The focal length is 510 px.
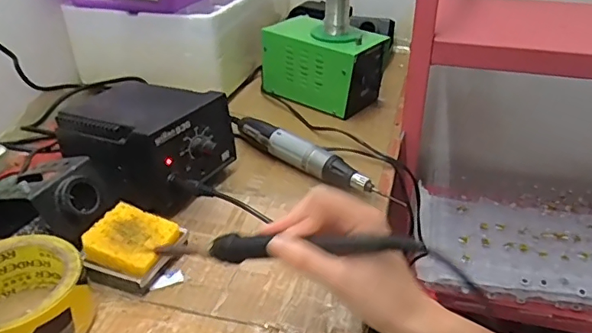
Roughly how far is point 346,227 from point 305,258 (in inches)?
1.29

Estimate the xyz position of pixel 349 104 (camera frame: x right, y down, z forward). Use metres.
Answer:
(0.073, -0.085, 0.697)

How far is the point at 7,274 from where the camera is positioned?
1.348 ft

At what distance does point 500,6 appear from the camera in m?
0.76

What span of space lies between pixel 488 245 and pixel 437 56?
1.075ft

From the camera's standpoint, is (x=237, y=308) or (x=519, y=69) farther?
(x=519, y=69)

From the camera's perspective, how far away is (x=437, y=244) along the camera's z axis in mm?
779

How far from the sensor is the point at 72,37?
2.365ft

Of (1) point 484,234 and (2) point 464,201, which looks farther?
(2) point 464,201

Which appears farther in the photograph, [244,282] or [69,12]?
[69,12]

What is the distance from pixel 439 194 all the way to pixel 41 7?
678mm

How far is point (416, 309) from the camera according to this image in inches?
12.78

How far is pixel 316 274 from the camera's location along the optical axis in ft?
1.07

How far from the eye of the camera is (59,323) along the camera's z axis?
359 mm

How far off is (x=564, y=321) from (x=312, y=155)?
0.45 m

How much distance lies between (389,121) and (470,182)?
0.33m

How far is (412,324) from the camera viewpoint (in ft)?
1.06

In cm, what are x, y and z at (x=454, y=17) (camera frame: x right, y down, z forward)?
(24.4, -22.9, 78.0)

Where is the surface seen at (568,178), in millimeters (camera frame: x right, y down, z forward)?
(536, 23, 988)

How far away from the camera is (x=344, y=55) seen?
636 millimetres

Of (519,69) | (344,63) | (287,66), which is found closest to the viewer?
(519,69)

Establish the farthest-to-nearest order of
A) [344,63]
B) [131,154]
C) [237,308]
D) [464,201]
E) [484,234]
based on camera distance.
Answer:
1. [464,201]
2. [484,234]
3. [344,63]
4. [131,154]
5. [237,308]

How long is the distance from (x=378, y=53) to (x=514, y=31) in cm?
21.3
